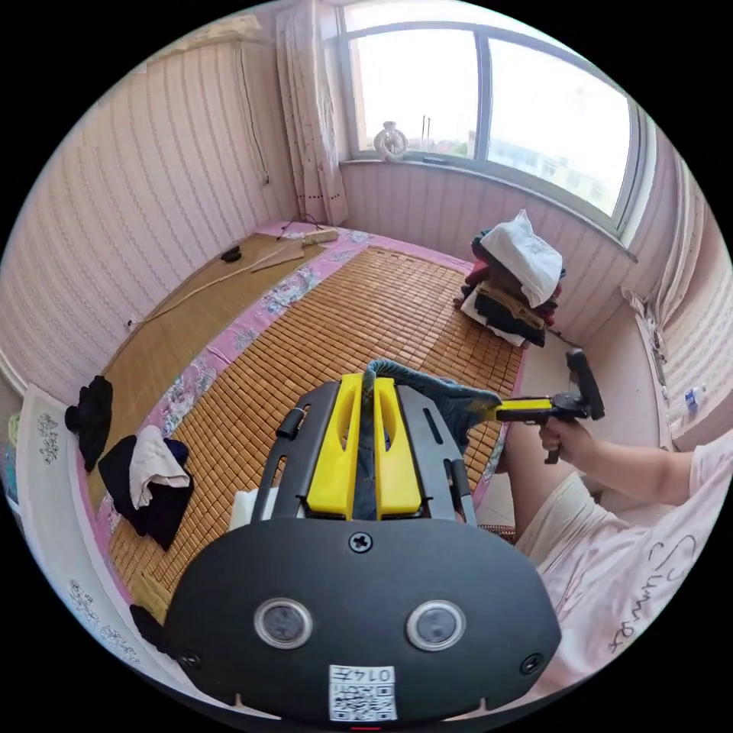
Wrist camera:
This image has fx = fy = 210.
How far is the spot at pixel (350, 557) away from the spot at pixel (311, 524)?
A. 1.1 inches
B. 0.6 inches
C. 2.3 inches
B.

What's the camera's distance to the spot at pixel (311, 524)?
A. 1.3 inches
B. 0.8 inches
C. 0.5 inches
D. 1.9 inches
D.

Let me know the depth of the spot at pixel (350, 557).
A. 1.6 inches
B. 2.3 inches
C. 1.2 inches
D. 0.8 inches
A.

